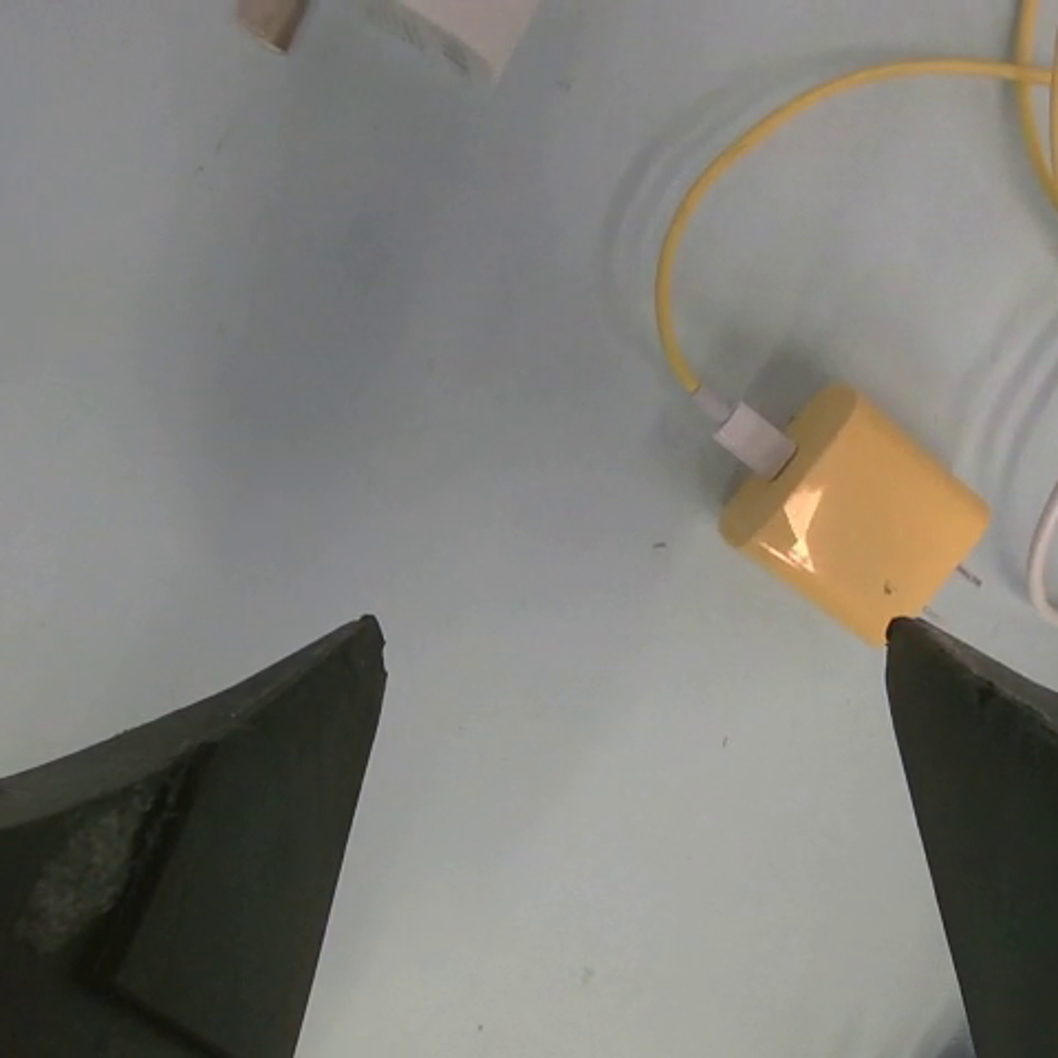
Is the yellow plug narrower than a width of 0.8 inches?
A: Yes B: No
B
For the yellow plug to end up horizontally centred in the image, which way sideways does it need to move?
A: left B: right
A
